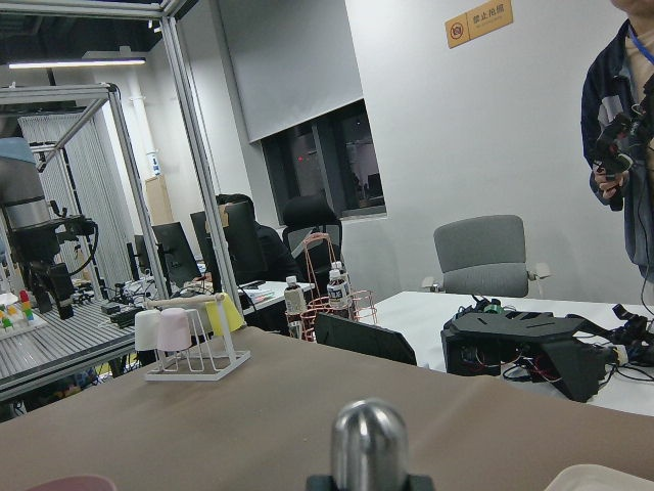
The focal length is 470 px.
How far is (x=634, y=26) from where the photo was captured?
1.197 meters

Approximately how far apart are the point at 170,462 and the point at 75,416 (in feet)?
1.309

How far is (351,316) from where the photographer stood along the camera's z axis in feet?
4.623

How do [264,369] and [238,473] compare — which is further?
[264,369]

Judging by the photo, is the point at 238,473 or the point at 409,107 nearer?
the point at 238,473

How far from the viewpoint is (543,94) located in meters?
2.388

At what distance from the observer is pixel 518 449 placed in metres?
0.580

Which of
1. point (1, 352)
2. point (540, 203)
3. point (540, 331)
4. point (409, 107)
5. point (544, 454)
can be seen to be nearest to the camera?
point (544, 454)

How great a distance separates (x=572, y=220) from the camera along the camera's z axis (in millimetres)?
2429

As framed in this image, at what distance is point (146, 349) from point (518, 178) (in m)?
2.179

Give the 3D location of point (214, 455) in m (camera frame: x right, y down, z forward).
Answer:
(-0.175, 0.324, 0.723)

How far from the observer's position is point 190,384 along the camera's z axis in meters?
1.045

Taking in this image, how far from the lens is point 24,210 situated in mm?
897

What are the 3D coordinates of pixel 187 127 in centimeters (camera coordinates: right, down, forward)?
(-39.1, -32.4, 131.2)

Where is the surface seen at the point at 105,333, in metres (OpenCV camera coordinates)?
(-0.882, 0.357, 1.873)

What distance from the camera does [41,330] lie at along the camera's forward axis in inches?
87.00

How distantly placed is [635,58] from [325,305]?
3.563 ft

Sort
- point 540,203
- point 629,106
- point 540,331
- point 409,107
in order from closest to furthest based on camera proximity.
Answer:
point 540,331
point 629,106
point 540,203
point 409,107

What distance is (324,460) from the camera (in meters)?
0.648

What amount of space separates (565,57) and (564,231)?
86.2cm

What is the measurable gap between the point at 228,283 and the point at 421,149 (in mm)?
1997

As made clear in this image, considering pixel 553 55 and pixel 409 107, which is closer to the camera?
pixel 553 55

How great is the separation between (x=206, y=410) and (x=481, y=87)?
2354mm
